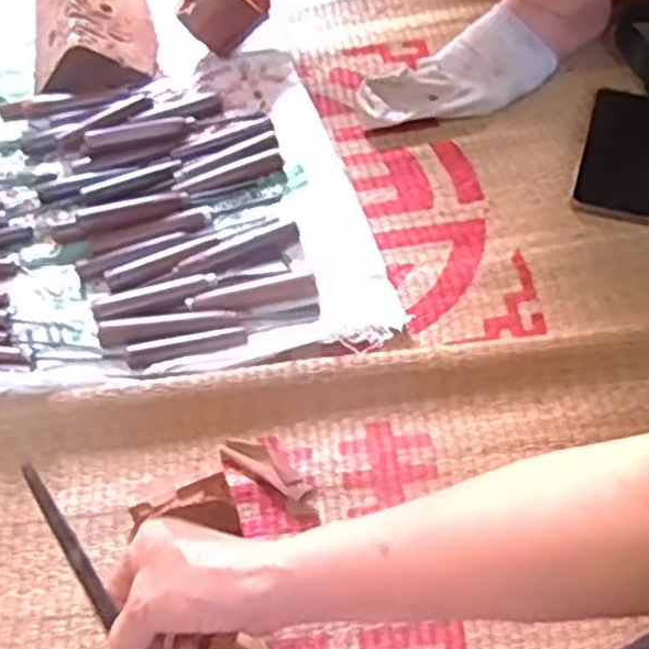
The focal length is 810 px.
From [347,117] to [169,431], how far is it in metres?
0.372

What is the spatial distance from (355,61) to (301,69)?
5.8 cm

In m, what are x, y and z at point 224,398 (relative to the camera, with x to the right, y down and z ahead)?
(-0.080, 0.059, 0.648)

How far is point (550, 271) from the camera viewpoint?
27.77 inches

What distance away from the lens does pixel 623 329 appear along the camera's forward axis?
657 millimetres

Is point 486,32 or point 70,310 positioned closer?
point 70,310

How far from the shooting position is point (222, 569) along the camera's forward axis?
1.348 feet

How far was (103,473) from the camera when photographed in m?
0.635

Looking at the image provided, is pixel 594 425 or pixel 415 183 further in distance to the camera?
pixel 415 183

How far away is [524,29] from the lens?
80.3 centimetres

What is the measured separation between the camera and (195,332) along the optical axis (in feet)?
2.262

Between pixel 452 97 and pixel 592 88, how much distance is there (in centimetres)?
14.6

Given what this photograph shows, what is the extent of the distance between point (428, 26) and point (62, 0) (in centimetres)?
39.5

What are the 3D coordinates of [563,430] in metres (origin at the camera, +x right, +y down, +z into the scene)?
(0.181, 0.080, 0.627)

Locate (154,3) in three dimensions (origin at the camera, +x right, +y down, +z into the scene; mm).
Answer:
(-198, -374, 921)

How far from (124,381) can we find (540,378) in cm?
33.2

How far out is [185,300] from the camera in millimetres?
697

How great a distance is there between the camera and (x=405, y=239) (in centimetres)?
73.3

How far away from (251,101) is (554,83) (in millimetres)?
311

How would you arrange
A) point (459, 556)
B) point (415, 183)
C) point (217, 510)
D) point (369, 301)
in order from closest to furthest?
point (459, 556) < point (217, 510) < point (369, 301) < point (415, 183)

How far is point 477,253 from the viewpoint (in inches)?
28.30

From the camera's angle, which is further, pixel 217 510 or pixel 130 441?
pixel 130 441

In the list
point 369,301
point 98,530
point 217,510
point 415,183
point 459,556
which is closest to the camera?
point 459,556
